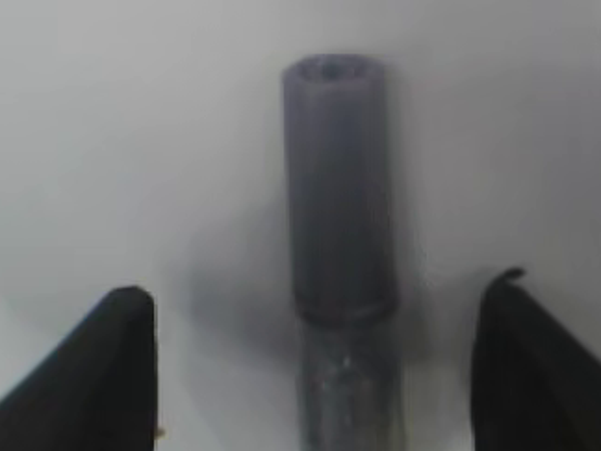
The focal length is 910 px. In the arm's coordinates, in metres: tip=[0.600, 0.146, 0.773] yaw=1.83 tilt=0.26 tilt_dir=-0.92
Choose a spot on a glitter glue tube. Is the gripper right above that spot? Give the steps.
Glitter glue tube: at (342, 312)
Spot straight below the gripper: (312, 353)
Error right in the image ≈ 0.004 m
Error up in the image ≈ 0.011 m
Image right, in the arm's axes = (cos(yaw), sin(yaw)) = (cos(1.83), sin(1.83)) = (-0.256, 0.967)
Image up, in the arm's axes = (-sin(yaw), cos(yaw)) = (-0.967, -0.256)
Move = error right × image right + error up × image up = 0.004 × (-0.256, 0.967) + 0.011 × (-0.967, -0.256) = (-0.012, 0.001) m
Target = tip + move = (0.600, 0.146) + (-0.012, 0.001) = (0.588, 0.147) m
Distance to move = √((-0.012)² + 0.001²) = 0.012 m
Lined up (within 0.02 m)? 0.012 < 0.02, so yes
